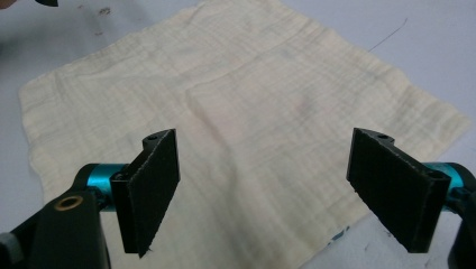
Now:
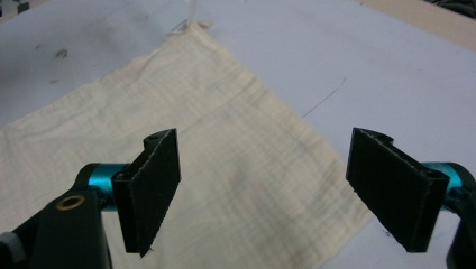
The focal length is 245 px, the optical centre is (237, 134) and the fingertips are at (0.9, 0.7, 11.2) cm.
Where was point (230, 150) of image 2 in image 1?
[294, 82]
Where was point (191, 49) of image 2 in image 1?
[239, 1]
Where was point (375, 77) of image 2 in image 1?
[441, 16]
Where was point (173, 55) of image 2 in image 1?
[221, 5]
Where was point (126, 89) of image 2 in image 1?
[175, 35]
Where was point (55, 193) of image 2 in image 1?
[111, 123]
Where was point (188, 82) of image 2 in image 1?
[240, 26]
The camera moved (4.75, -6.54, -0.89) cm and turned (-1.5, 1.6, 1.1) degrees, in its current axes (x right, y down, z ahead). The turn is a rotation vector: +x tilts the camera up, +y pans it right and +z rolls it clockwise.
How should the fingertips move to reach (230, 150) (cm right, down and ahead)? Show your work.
Match in image 1: (294, 82)
Lens distortion: small
Without the rotation = (294, 82) rotated by (1.5, -1.6, -1.1) degrees = (286, 75)
Parallax in y = 75 - 150 = -75 px
Pixels from centre = 75 - 134 = -59 px
Depth = (focal length * move down - pixels from centre * move ahead) / parallax = (245 * (-6.54) - (-59) * (-0.89)) / (-75) = (-1602.3 - 52.51) / (-75) = -1654.81 / (-75) = 22.1 cm
Right of the camera = (x - centre x) * depth / focal length = (230 - 237) * 22.1 / 245 = -0.6 cm
Down from the camera = (y - centre y) * depth / focal length = (150 - 134) * 22.1 / 245 = 1.4 cm
Offset = (right, down, depth) - fingertips = (-0.6, 1.4, 22.1) - (0.9, 0.7, 11.2) = (-1.5, 0.7, 10.9) cm
Between the fingers? no
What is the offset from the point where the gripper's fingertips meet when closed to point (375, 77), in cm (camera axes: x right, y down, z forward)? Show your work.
Match in image 1: (441, 16)
Lens distortion: small
Without the rotation = (441, 16) rotated by (1.5, -1.6, -1.1) degrees = (430, 7)
Parallax in y = 7 - 77 = -70 px
Pixels from centre = 7 - 134 = -127 px
Depth = (focal length * move down - pixels from centre * move ahead) / parallax = (245 * (-6.54) - (-127) * (-0.89)) / (-70) = (-1602.3 - 113.03) / (-70) = -1715.33 / (-70) = 24.5 cm
Right of the camera: about 14.0 cm
Down from the camera: about -5.7 cm
Offset = (right, down, depth) - fingertips = (14.0, -5.7, 24.5) - (0.9, 0.7, 11.2) = (13.1, -6.4, 13.3) cm
Between the fingers? no
